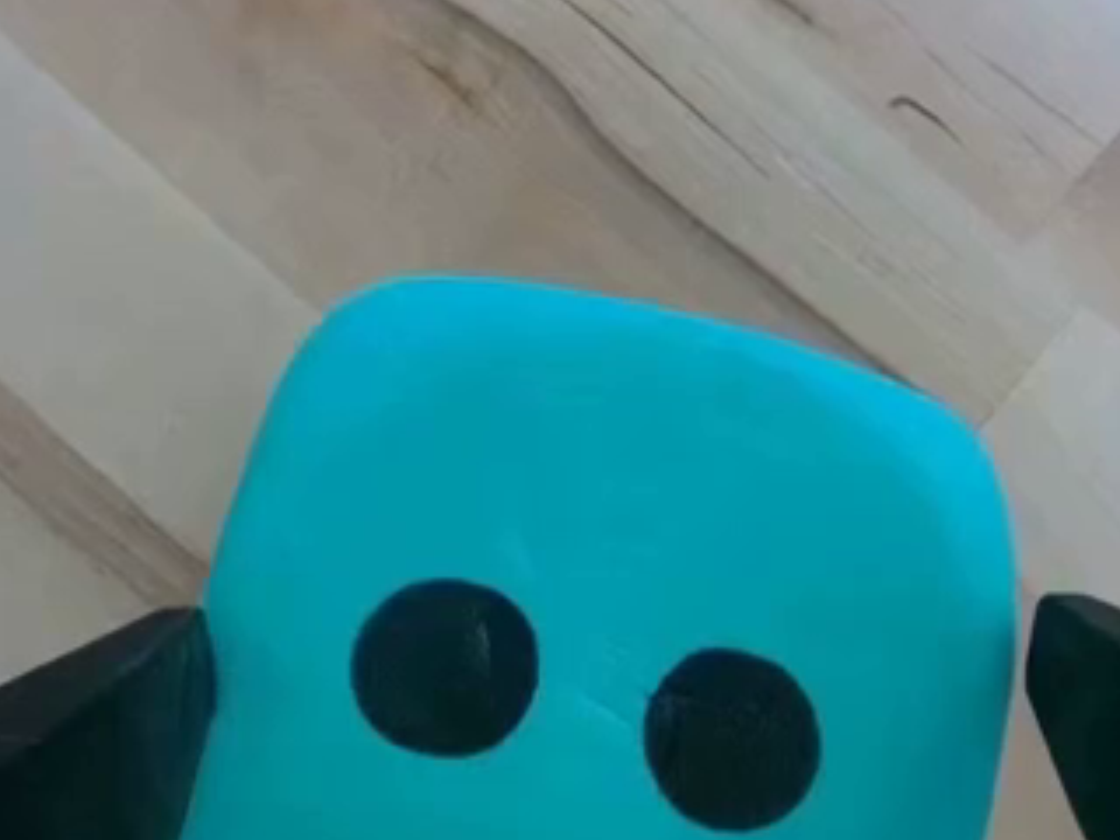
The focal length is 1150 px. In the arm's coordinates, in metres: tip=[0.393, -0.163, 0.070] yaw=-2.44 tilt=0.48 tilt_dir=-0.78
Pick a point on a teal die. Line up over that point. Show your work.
Teal die: at (610, 589)
Going straight down, the gripper lands at: (649, 666)
Error right in the picture: about -0.004 m
Error up in the picture: about 0.007 m
Picture right, in the arm's axes = (cos(yaw), sin(yaw)) = (cos(-2.44), sin(-2.44)) = (-0.764, -0.645)
Picture up, in the arm's axes = (-sin(yaw), cos(yaw)) = (0.645, -0.764)
Move = error right * picture right + error up * picture up = -0.004 * (-0.764, -0.645) + 0.007 * (0.645, -0.764) = (0.008, -0.003) m
New position = tip + move = (0.393, -0.163) + (0.008, -0.003) = (0.401, -0.166) m
Distance to move = sqrt(0.008^2 + (-0.003)^2) = 0.009 m
Lined up before moving (within 0.02 m)? 0.009 < 0.02, so yes
